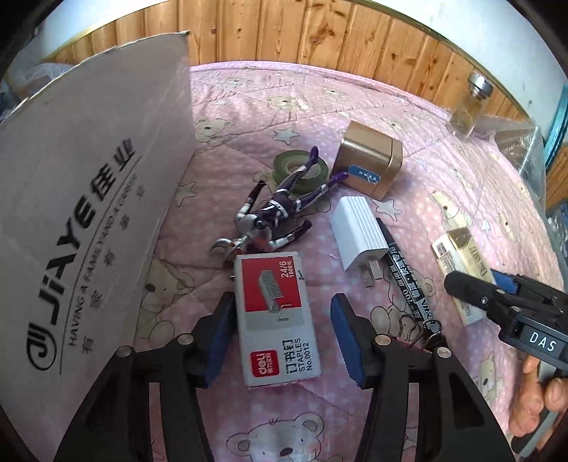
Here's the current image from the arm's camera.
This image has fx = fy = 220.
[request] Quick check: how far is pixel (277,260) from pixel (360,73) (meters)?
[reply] Roughly 0.505 meters in a straight line.
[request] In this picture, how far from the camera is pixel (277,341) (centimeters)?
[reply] The depth is 9.7 centimeters.
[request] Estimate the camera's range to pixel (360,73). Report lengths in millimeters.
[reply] Approximately 372 millimeters.
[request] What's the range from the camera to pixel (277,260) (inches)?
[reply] 4.7 inches, roughly.
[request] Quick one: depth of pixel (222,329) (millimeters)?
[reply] 90 millimeters or so.
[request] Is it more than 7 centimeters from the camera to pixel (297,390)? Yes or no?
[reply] yes
